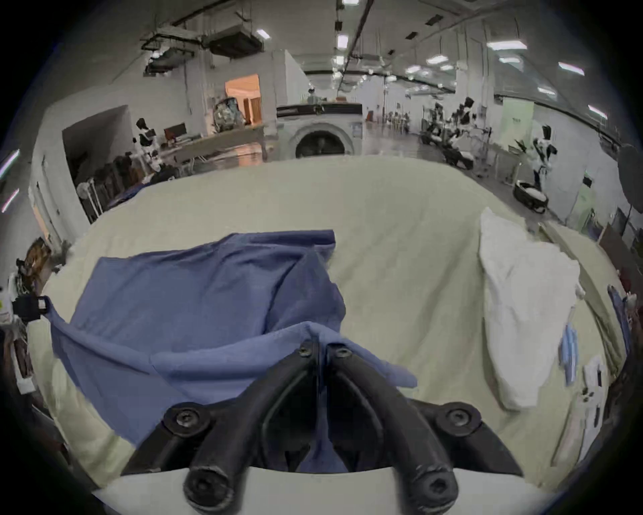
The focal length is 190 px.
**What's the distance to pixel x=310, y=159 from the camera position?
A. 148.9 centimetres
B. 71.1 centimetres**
B. 71.1 centimetres

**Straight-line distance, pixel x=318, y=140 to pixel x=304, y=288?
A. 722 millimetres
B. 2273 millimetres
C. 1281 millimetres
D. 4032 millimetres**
C. 1281 millimetres

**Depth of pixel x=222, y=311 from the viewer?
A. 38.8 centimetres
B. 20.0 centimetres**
B. 20.0 centimetres

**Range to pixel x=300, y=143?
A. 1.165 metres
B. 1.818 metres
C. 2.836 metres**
A. 1.165 metres

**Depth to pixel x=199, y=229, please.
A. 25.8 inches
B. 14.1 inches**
B. 14.1 inches

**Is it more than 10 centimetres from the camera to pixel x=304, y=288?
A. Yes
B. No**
A. Yes

